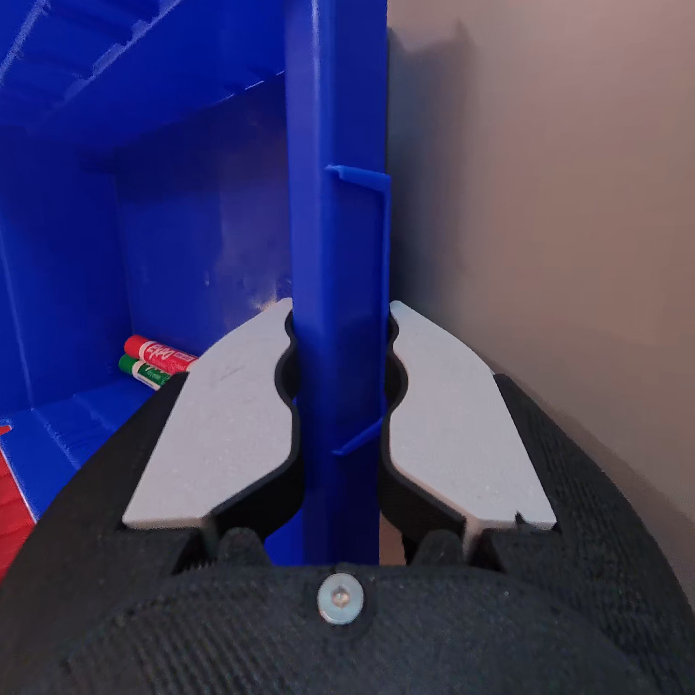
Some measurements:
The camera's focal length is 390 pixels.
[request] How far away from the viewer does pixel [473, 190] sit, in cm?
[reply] 12.1 centimetres
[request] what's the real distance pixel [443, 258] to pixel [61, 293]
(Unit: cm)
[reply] 29.8 centimetres
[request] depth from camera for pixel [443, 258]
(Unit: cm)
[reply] 13.2 centimetres
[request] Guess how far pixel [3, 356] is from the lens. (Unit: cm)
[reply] 27.8 centimetres
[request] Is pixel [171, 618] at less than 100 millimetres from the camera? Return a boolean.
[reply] True
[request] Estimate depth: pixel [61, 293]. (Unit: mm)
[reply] 293 millimetres
